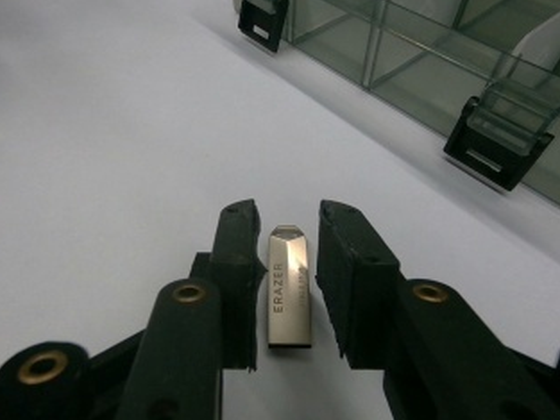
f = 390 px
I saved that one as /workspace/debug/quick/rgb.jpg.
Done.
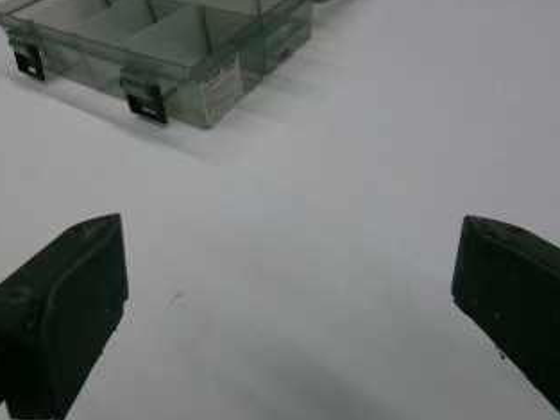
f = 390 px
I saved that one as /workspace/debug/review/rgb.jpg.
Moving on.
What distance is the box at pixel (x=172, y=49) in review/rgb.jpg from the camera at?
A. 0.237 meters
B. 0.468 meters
A
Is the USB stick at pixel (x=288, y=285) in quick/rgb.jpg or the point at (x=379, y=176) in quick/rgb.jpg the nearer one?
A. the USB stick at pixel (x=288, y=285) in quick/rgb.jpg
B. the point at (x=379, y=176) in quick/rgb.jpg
A
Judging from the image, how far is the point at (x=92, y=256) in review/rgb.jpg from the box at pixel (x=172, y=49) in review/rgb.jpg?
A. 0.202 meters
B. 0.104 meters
A
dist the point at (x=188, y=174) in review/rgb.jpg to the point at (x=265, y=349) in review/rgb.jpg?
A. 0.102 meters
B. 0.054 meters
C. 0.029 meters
A
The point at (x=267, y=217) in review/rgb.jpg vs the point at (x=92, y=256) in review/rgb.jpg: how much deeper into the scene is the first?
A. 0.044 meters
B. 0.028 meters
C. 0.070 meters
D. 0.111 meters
D
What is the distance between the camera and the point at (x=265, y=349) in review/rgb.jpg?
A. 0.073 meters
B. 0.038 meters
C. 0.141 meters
C
